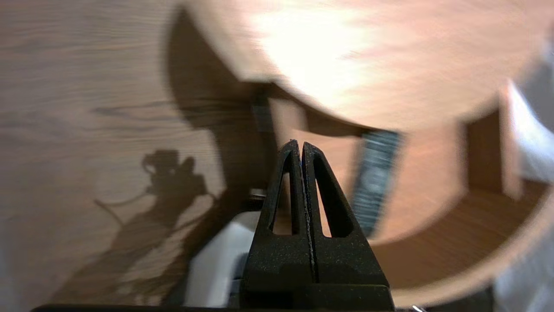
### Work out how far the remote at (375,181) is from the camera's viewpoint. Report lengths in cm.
approx. 35.6 centimetres

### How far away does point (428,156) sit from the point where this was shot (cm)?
approx. 38.1 centimetres

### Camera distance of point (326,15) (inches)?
approx. 9.3 inches

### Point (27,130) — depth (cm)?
approx. 71.2 centimetres

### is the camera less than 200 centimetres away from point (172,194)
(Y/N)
Y

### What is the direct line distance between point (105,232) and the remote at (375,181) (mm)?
approx. 756 millimetres

